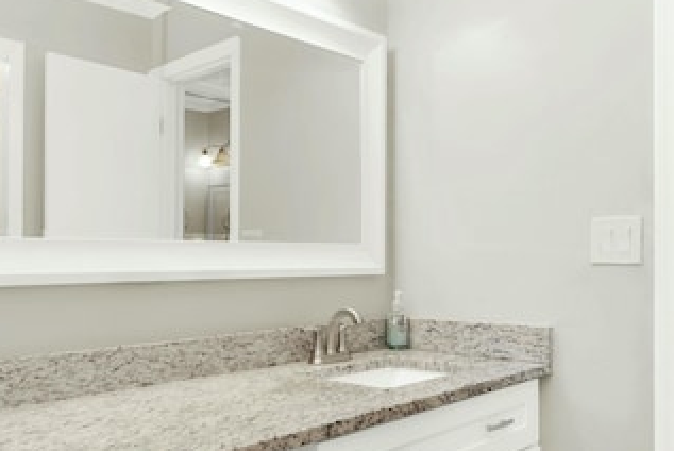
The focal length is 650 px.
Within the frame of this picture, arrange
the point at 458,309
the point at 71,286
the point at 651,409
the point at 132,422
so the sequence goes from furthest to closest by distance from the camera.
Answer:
the point at 458,309, the point at 651,409, the point at 71,286, the point at 132,422

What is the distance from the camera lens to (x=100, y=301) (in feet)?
4.81

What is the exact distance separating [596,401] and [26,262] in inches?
59.6

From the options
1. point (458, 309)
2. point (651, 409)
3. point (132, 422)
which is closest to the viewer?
point (132, 422)

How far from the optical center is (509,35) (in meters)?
2.04

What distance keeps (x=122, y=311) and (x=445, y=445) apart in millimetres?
819

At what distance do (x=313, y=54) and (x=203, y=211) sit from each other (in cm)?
66

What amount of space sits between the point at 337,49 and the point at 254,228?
68 cm

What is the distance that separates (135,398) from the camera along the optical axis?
1.37 metres

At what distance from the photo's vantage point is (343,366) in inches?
72.6

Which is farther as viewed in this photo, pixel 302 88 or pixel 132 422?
pixel 302 88

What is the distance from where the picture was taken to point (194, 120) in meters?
1.70

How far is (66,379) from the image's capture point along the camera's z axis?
1353 millimetres

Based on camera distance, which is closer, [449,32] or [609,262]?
[609,262]

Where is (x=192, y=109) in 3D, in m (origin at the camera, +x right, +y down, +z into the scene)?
(-0.38, -0.30, 1.69)

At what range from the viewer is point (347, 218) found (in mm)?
2125

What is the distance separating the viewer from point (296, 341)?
1.90 m

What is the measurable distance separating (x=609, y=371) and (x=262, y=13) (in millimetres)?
1384

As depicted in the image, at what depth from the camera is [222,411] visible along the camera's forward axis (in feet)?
4.21

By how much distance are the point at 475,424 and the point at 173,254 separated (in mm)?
861

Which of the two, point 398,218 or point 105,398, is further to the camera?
point 398,218

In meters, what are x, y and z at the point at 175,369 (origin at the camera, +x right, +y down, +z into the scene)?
(-0.40, 0.36, 1.56)

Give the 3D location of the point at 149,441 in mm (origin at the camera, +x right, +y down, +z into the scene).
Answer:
(-319, 366, 1061)
